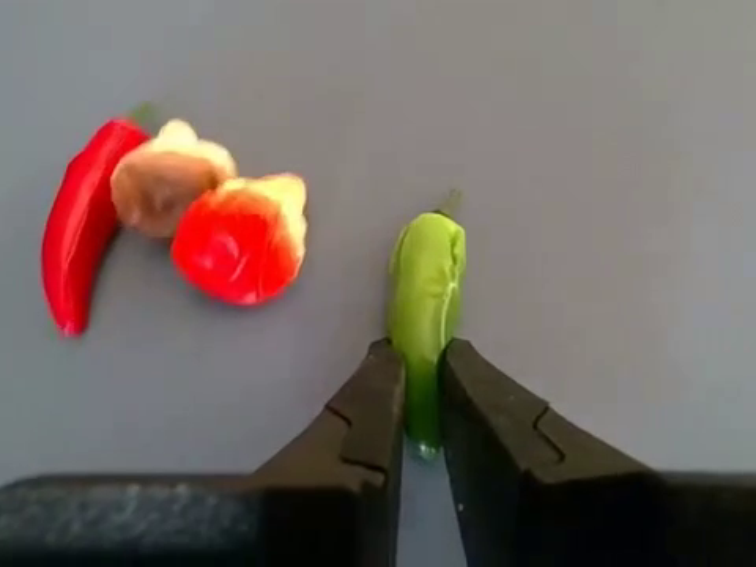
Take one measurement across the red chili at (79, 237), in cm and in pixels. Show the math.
Real size ≈ 5.0 cm
Opposite edges: (52, 315), (123, 116)
Size in pixels = √((123 − 52)² + (315 − 116)²) = 211 px
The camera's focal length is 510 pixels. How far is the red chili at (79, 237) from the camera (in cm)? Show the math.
Distance from the camera = focal length × real size ÷ size in pixels = 510 × 5.0 ÷ 211 = 12.1 cm
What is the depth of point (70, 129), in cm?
14.5
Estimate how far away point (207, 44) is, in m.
0.159
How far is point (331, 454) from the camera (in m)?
0.061
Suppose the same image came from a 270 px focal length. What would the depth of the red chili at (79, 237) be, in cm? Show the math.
Distance from the camera = focal length × real size ÷ size in pixels = 270 × 5.0 ÷ 211 = 6.4 cm
